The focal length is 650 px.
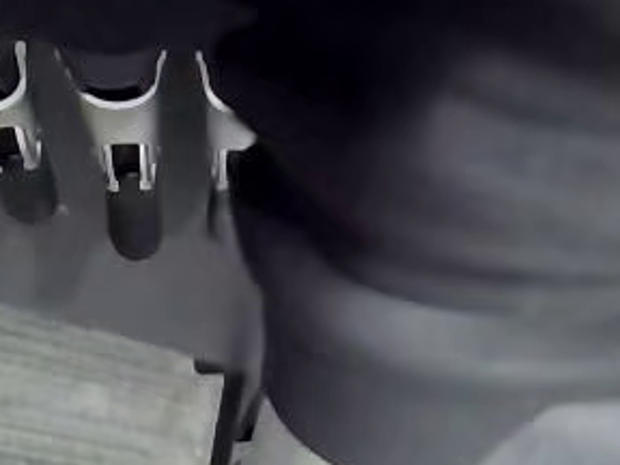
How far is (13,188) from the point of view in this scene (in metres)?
0.15

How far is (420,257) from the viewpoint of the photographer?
0.218 feet

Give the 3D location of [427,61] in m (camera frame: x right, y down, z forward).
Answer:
(0.009, -0.013, 0.056)

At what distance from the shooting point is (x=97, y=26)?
71 mm

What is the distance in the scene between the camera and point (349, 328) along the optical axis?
0.245ft

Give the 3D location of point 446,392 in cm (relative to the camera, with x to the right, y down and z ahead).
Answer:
(1.6, 2.0, 8.0)

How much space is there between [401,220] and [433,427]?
0.04 m

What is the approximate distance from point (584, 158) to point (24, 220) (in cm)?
14.8

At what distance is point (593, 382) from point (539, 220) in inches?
1.06

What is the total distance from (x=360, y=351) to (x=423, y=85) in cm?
3.2

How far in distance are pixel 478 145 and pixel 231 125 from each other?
0.242 ft

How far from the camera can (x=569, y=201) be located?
0.06 metres

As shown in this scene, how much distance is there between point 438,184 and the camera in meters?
0.06

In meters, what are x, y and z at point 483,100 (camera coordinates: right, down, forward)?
(0.013, -0.010, 0.056)

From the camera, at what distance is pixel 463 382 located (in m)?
0.08

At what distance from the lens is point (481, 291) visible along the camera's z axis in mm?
69

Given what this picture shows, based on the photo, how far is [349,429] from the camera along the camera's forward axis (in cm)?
8.9
